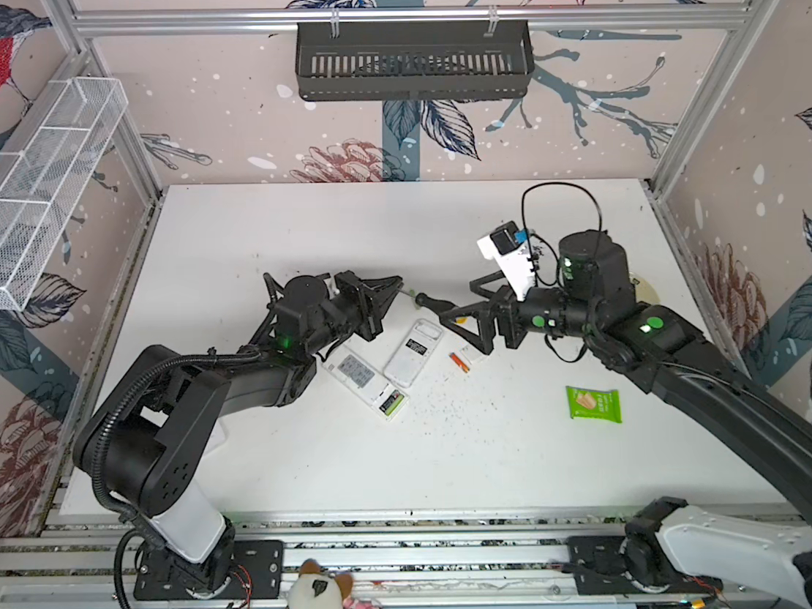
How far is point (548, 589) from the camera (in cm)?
73.8
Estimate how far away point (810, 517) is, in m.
0.44
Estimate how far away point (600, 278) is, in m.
0.57
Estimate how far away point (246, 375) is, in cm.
58.4
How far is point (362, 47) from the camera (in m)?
0.95
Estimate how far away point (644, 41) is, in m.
1.00
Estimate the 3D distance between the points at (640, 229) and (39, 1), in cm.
123.0
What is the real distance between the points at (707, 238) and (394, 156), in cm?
67.8
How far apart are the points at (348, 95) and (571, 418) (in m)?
0.66
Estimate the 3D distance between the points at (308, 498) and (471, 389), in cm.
31.8
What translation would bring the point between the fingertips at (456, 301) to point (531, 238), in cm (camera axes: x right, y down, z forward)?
7.7, -8.8, -9.5
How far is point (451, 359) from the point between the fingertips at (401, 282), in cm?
19.6
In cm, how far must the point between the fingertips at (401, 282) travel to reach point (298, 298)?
21.3
